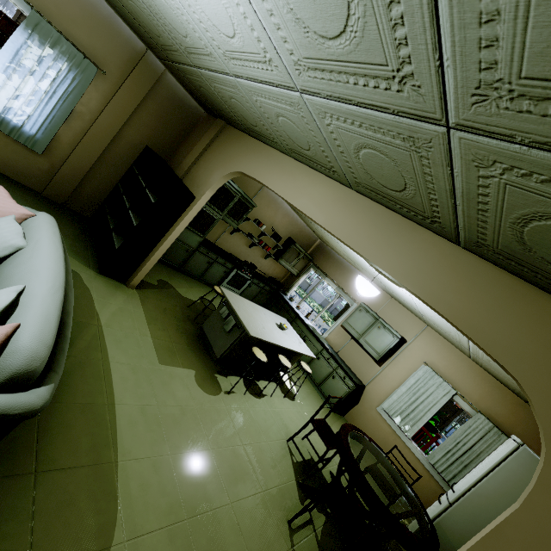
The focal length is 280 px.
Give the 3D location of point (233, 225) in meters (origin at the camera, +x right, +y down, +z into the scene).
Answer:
(-0.96, -1.14, 6.35)

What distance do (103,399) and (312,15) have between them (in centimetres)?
298

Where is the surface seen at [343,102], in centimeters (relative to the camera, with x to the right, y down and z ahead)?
(35, -91, 144)

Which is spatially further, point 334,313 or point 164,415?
point 334,313

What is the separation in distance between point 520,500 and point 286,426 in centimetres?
333

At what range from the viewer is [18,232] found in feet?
6.68

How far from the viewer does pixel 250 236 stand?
6945 mm

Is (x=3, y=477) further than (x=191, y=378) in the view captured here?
No

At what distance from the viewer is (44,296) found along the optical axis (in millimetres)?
1619

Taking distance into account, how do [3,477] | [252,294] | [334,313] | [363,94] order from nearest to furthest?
[363,94] < [3,477] < [252,294] < [334,313]

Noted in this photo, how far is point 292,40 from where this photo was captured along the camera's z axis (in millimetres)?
1325

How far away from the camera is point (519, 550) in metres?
1.20

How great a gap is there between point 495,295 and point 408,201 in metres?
0.75

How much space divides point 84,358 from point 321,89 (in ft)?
9.60

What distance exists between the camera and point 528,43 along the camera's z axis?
653mm

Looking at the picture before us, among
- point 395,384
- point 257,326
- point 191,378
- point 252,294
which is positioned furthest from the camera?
point 252,294

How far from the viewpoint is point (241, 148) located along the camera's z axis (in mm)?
3785

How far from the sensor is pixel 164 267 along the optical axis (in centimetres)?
567

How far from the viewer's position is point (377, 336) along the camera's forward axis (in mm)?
6273

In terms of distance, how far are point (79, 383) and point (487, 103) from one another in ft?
10.3

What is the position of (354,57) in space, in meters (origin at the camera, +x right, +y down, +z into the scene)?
(0.32, -0.88, 1.11)

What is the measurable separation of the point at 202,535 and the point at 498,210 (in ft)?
9.47
